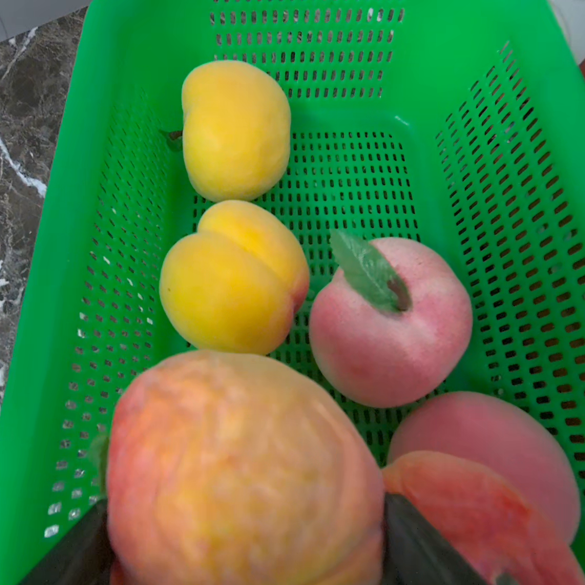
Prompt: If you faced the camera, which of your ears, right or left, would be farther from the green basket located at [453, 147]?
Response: right

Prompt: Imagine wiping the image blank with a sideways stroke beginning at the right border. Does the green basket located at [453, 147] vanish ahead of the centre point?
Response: yes

